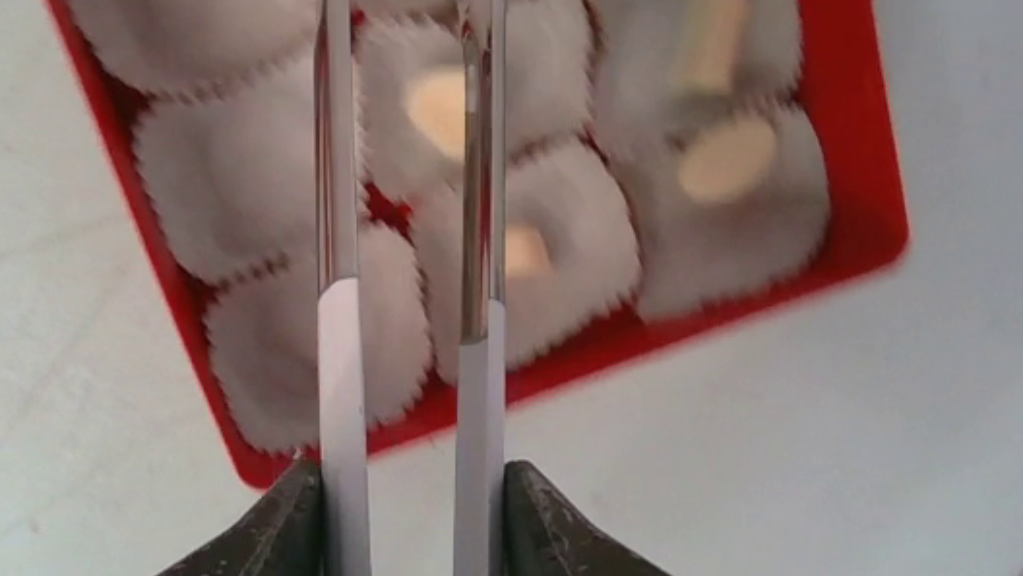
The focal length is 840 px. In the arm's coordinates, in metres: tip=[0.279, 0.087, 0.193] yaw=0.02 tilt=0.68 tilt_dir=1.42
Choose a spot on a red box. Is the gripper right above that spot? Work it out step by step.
Red box: pixel (622, 344)
Where the gripper would land: (358, 329)
Error right in the picture ≈ 0.099 m
Error up in the picture ≈ -0.008 m
Picture right, in the arm's axes = (cos(yaw), sin(yaw)) = (cos(0.02), sin(0.02)) = (1.000, 0.020)
Picture up, in the arm's axes = (-sin(yaw), cos(yaw)) = (-0.020, 1.000)
Move = error right × picture right + error up × picture up = 0.099 × (1.000, 0.020) + (-0.008) × (-0.020, 1.000) = (0.099, -0.006) m
Target = tip + move = (0.279, 0.087) + (0.099, -0.006) = (0.378, 0.081) m
Distance to move = √(0.099² + (-0.006)²) = 0.099 m
Lined up (within 0.02 m)? 0.099 ≥ 0.02, so no
